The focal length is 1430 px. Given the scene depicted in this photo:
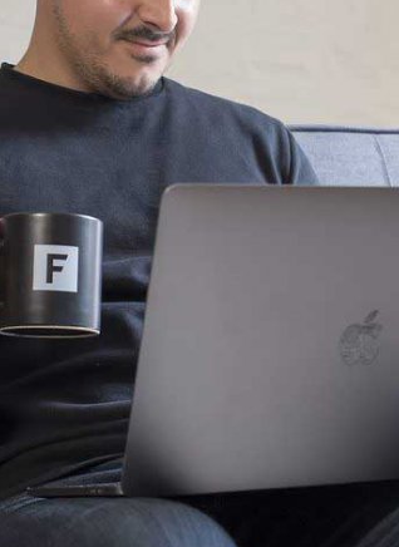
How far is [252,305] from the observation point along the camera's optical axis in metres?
1.02

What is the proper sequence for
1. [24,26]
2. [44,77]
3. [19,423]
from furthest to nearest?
1. [24,26]
2. [44,77]
3. [19,423]

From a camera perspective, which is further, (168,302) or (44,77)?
(44,77)

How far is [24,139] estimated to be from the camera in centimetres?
147

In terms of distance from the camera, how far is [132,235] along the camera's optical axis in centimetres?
145

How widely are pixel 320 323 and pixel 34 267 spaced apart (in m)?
0.23

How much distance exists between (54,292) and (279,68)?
2620mm

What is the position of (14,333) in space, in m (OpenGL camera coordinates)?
(-0.15, -0.05, -1.14)

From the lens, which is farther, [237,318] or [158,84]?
[158,84]

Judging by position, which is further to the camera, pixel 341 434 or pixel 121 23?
pixel 121 23

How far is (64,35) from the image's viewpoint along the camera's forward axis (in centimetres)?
157

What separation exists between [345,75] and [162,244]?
2827 millimetres

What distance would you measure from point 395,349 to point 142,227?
1.44ft

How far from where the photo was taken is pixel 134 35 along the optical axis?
1541 millimetres

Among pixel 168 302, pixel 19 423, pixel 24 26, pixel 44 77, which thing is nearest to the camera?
pixel 168 302

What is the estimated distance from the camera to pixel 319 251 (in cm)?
102

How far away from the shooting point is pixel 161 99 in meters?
1.60

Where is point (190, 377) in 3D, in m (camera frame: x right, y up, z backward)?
(-0.01, -0.07, -1.02)

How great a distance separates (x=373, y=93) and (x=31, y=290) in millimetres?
2738

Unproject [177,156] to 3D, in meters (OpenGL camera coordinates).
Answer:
(-0.02, 0.13, -1.54)

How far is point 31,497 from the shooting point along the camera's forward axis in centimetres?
117

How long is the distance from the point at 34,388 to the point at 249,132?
461 millimetres

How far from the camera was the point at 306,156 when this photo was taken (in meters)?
1.74
